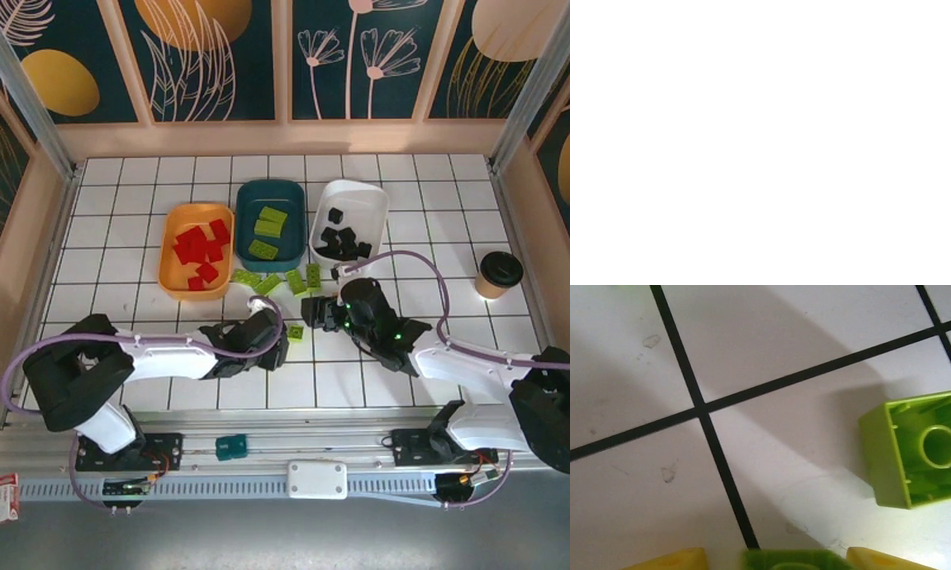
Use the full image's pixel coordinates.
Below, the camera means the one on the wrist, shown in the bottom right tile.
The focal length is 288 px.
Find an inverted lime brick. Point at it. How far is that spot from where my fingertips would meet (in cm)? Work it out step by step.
Where the fingertips would meet: pixel (775, 560), depth: about 9.4 cm
Inverted lime brick: pixel (931, 448), depth: about 9.2 cm
Ahead = object depth - fingertip depth = 9.2 - 9.4 = -0.2 cm
Right of the fingertips: about 5.1 cm
Down from the fingertips: about -3.7 cm
Distance = sqrt(ahead^2 + right^2 + down^2) = sqrt((-0.2)^2 + 5.1^2 + (-3.7)^2) = 6.3 cm
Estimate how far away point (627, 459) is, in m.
0.096
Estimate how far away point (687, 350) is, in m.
0.103
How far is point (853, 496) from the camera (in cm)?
10.2
